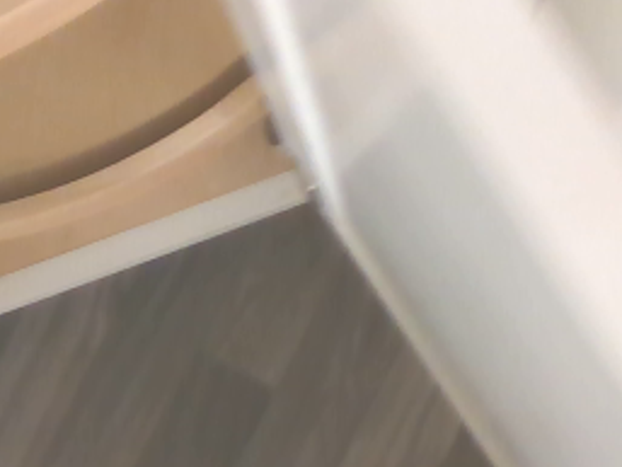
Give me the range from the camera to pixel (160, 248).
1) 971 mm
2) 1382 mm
1)
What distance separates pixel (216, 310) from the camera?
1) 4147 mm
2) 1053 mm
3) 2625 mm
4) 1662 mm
2)
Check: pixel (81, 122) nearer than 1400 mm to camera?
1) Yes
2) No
1)
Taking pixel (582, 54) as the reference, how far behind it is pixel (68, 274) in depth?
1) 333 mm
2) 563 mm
1)
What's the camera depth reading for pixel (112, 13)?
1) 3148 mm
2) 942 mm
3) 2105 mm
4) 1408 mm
2)
